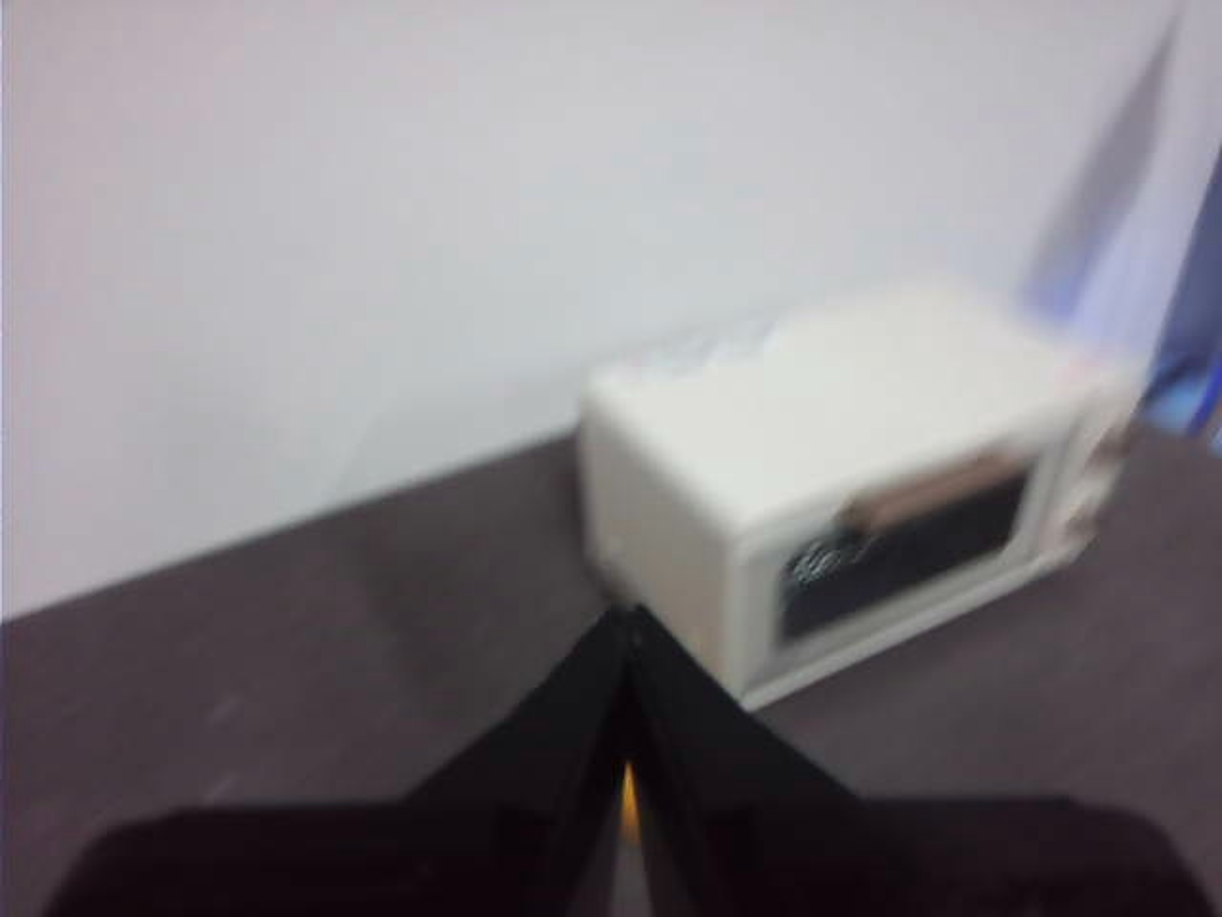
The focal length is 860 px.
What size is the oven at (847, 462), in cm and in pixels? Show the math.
Real size ~ 41.5 cm
Endpoints: (604, 575), (1091, 349)
Apparent size = sqrt((1091 - 604)**2 + (575 - 349)**2) = 537 px
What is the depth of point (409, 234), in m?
0.738
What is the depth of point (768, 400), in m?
0.619
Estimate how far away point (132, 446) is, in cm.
70.5
